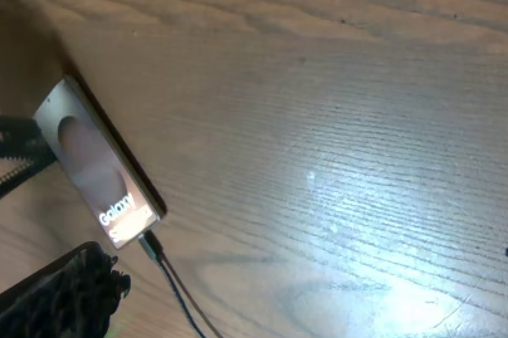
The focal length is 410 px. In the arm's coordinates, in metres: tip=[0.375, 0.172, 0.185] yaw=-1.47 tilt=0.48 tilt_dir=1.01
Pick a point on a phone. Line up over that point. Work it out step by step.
Phone: at (122, 202)
Where the gripper would land: (411, 127)
Error right in the image ≈ -0.257 m
Error up in the image ≈ -0.091 m
Image right, in the arm's axes = (cos(yaw), sin(yaw)) = (cos(-1.47), sin(-1.47)) = (0.101, -0.995)
Image up, in the arm's axes = (-sin(yaw), cos(yaw)) = (0.995, 0.101)
Move = error right × image right + error up × image up = -0.257 × (0.101, -0.995) + (-0.091) × (0.995, 0.101) = (-0.117, 0.247) m
Target = tip + move = (0.375, 0.172) + (-0.117, 0.247) = (0.258, 0.419) m
Length of the move = √((-0.117)² + 0.247²) = 0.273 m
Lined up before the move (within 0.02 m)? 0.273 ≥ 0.02, so no
